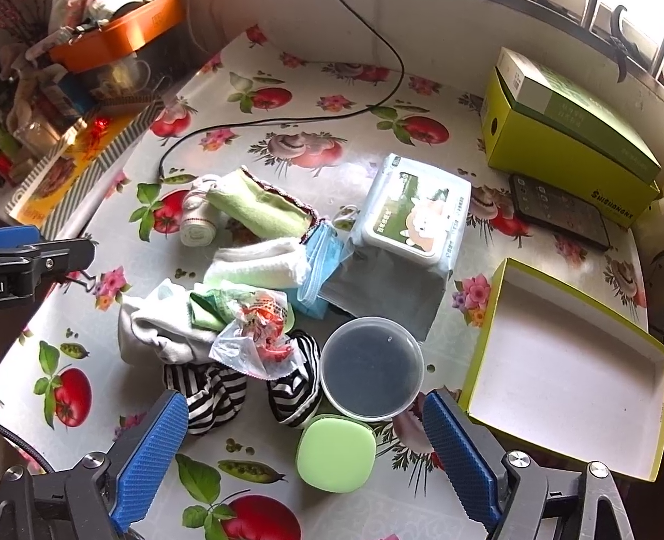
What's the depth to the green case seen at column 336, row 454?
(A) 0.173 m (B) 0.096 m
A
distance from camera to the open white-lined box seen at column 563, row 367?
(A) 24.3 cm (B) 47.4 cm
A
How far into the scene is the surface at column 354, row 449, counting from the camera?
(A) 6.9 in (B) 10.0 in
A
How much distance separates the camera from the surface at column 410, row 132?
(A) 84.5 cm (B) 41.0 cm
B
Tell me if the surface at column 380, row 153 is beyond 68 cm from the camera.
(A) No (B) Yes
A
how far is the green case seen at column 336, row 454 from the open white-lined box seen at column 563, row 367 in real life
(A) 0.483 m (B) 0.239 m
B
